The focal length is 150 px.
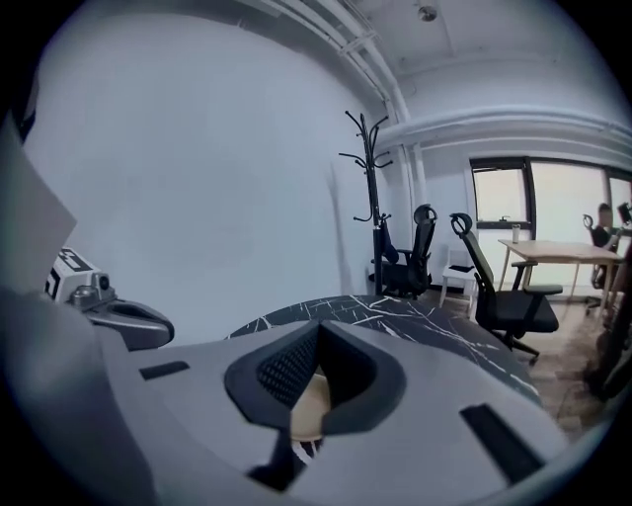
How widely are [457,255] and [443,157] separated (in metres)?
1.25

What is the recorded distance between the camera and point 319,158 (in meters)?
0.98

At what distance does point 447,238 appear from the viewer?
153.9 centimetres

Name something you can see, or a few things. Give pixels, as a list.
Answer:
- bowl (310, 407)

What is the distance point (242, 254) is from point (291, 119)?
3.024ft

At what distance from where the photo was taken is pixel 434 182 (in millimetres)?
1531

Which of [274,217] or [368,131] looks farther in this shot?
[368,131]

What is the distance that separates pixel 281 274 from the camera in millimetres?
817

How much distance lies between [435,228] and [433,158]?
0.93m

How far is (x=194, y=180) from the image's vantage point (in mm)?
479

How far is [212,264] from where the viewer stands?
562 mm

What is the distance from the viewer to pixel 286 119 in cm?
76.5

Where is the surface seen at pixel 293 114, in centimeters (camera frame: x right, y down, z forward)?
(-17.9, -92.9, 79.6)

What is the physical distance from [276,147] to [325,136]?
20.02 inches

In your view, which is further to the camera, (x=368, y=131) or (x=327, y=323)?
(x=368, y=131)

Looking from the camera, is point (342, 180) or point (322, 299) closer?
point (322, 299)

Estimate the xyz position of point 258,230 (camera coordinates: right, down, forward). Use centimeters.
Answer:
(-31.0, -9.7, 71.0)

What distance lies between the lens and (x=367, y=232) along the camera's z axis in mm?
1513
